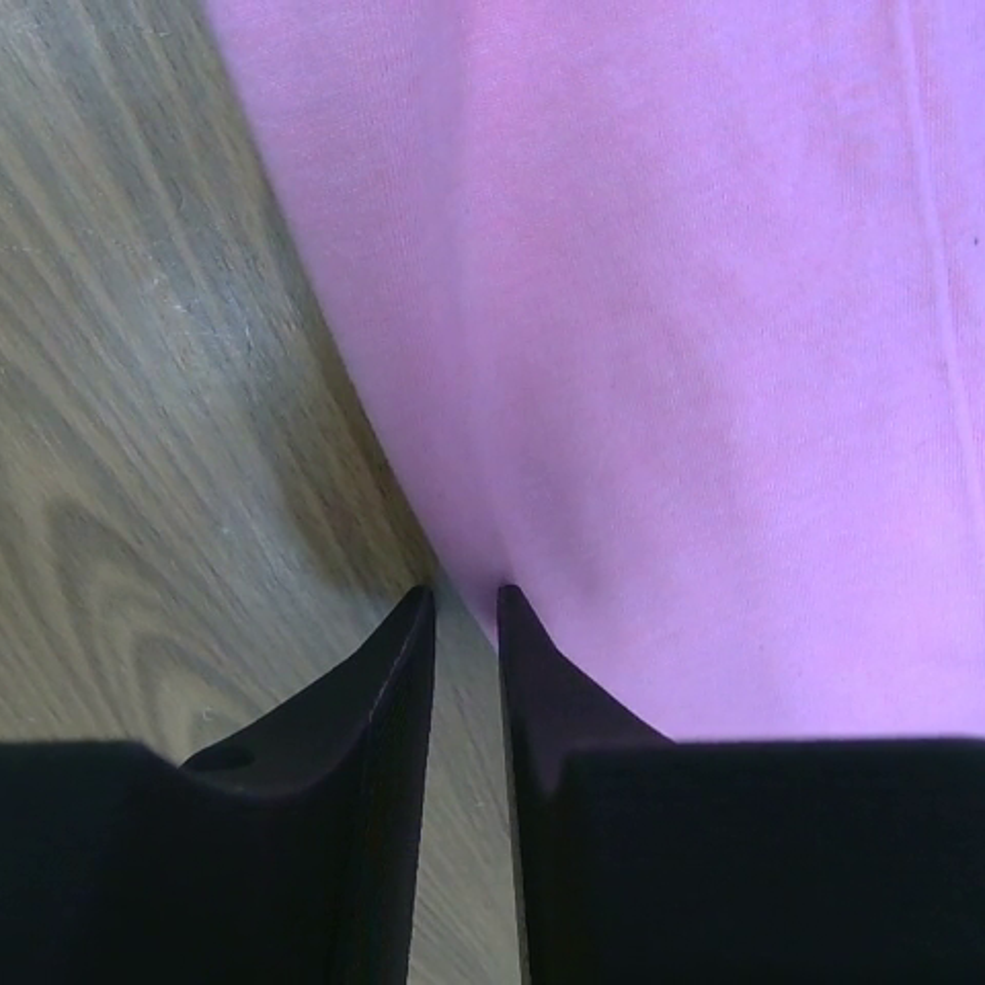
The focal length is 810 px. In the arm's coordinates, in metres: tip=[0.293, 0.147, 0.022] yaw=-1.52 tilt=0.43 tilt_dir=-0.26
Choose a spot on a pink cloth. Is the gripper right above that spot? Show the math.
Pink cloth: at (737, 308)
Where the gripper would land: (463, 596)
Offset right in the picture ≈ 0.045 m
Offset up in the picture ≈ 0.053 m
Picture right, in the arm's axes = (cos(yaw), sin(yaw)) = (cos(-1.52), sin(-1.52)) = (0.051, -0.999)
Picture up, in the arm's axes = (-sin(yaw), cos(yaw)) = (0.999, 0.051)
Move = offset right × picture right + offset up × picture up = 0.045 × (0.051, -0.999) + 0.053 × (0.999, 0.051) = (0.055, -0.042) m
New position = tip + move = (0.293, 0.147) + (0.055, -0.042) = (0.348, 0.105) m
Length of the move = √(0.055² + (-0.042)²) = 0.069 m
Lined up (within 0.02 m)? 0.069 ≥ 0.02, so no
